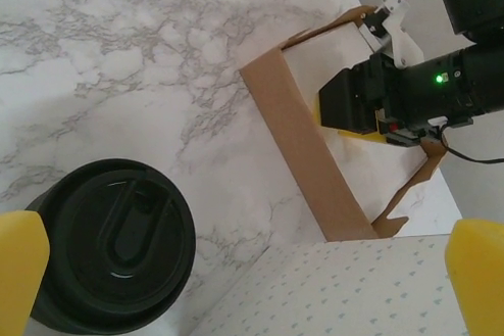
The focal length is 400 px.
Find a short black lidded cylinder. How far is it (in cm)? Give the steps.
Location: (113, 241)
Edges: (110, 159), (113, 334)
Size in the image = sqrt((113 - 110)**2 + (334 - 159)**2) = 175 px
Actual size ~ 8.6 cm
Distance = focal length * actual size / size in the image = 400 * 8.6 / 175 = 19.7 cm
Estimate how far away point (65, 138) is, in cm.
27.0
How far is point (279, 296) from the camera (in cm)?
25.8
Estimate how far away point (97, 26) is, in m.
0.311
